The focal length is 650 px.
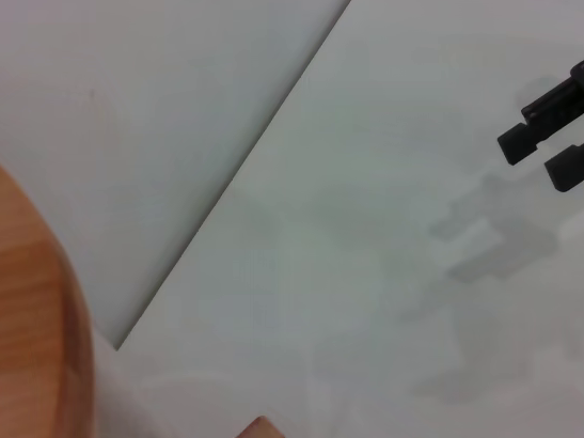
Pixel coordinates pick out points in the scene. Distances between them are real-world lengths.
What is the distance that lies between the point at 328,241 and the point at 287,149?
111 millimetres

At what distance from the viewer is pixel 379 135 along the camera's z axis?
56.2 cm

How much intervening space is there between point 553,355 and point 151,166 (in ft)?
0.982

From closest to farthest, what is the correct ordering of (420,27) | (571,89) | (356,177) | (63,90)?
(571,89) → (63,90) → (356,177) → (420,27)

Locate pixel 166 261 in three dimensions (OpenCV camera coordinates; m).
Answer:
(-0.099, 0.033, 0.511)

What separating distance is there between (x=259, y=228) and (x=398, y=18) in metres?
0.285

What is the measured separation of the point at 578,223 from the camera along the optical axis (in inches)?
18.52

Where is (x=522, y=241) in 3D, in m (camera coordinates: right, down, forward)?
(0.165, 0.017, 0.469)

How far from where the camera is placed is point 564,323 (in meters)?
0.424

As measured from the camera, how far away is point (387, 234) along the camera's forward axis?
49.3 centimetres

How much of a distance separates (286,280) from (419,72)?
25.0cm

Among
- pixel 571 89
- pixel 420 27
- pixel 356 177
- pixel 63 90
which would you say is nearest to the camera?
pixel 571 89

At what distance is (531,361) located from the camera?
1.348 feet

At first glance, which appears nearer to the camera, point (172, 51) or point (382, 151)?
point (172, 51)

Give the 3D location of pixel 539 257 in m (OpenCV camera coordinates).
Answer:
(0.174, 0.027, 0.458)

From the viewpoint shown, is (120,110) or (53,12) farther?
(120,110)

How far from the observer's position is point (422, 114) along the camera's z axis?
0.568 m

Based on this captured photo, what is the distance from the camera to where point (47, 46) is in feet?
1.207

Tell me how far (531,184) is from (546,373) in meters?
0.157

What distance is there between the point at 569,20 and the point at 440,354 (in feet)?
1.206

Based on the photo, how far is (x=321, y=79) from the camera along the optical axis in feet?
2.040

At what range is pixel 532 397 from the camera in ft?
1.300

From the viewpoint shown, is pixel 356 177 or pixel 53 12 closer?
pixel 53 12
